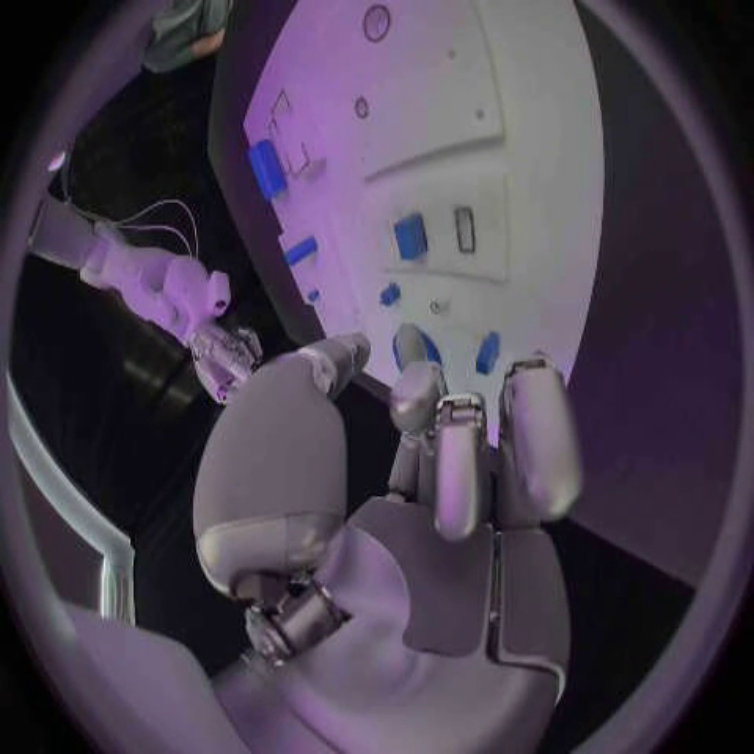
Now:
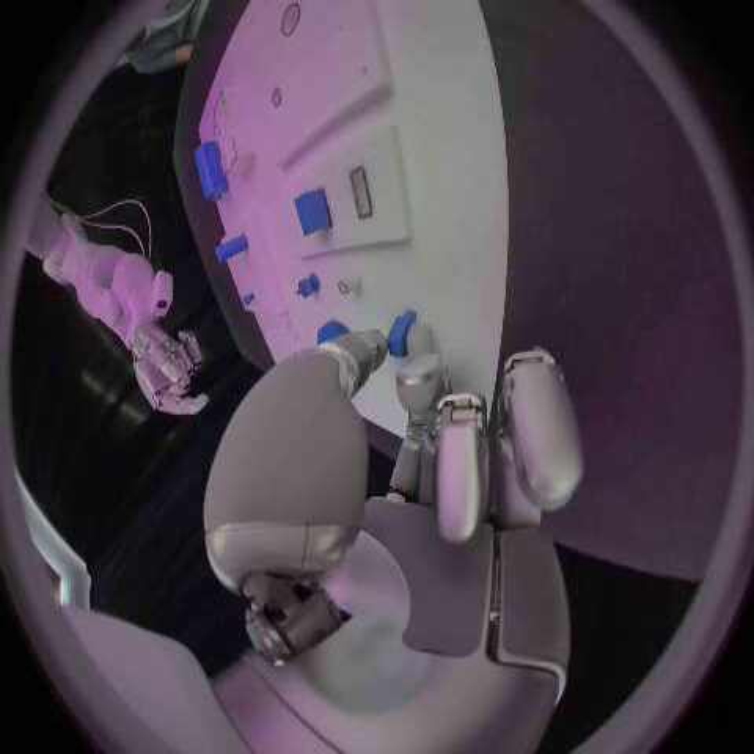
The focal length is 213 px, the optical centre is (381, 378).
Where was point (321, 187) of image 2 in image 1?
[417, 213]
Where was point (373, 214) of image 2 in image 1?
[475, 251]
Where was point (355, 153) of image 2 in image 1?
[462, 191]
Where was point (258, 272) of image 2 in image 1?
[327, 275]
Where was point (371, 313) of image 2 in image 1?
[460, 332]
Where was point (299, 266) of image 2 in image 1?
[382, 278]
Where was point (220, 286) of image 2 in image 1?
[271, 280]
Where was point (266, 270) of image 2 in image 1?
[337, 274]
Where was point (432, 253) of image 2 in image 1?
[526, 294]
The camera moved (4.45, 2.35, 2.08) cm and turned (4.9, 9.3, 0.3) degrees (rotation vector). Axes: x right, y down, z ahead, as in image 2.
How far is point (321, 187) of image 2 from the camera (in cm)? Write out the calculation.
Same point in image 1: (417, 213)
Lens distortion: too large to triangulate
Depth ~ 12.0 cm
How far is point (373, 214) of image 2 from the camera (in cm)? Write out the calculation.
Same point in image 1: (475, 251)
Lens distortion: too large to triangulate
Depth ~ 11.2 cm
